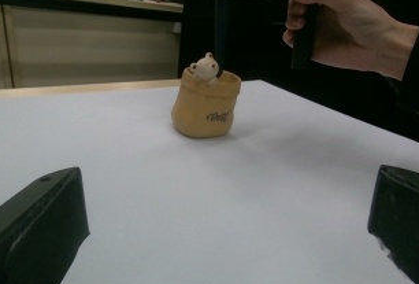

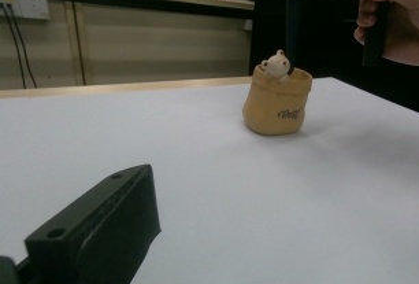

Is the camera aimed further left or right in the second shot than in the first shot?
left

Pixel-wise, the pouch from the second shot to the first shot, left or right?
left

